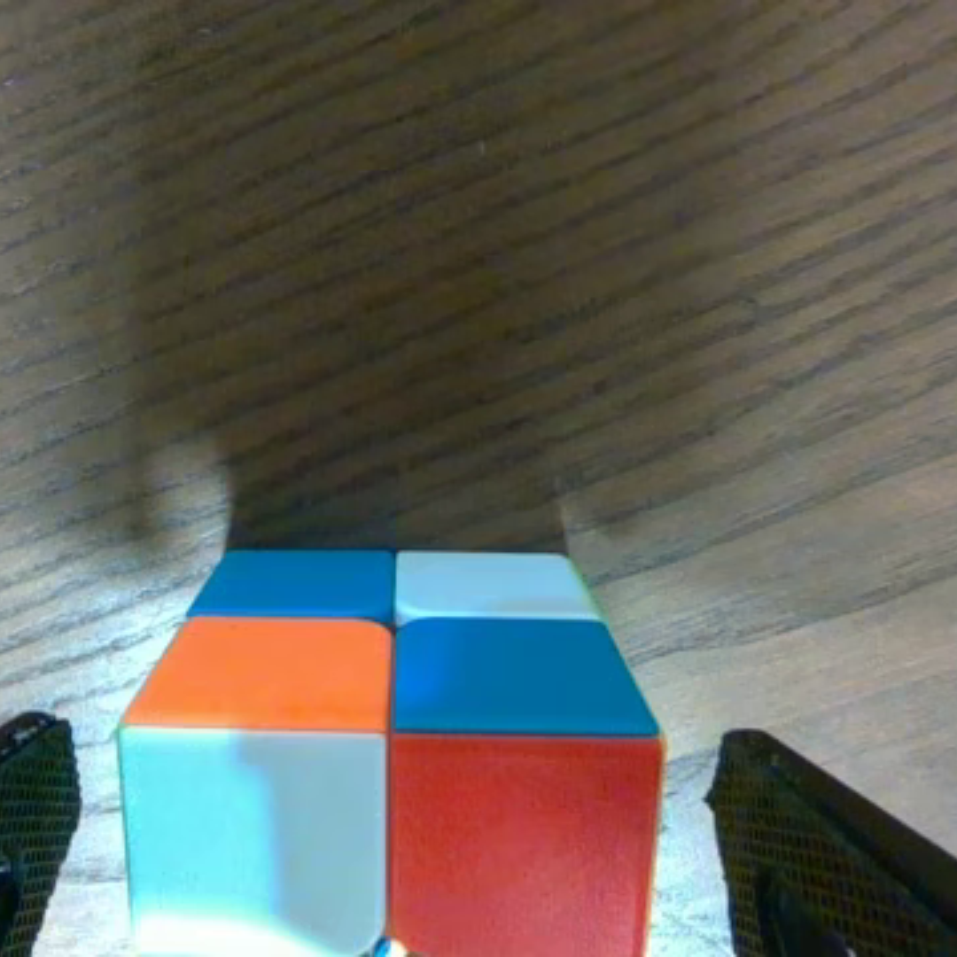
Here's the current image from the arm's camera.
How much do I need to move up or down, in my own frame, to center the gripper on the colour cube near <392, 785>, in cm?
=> Up by 1.6 centimeters
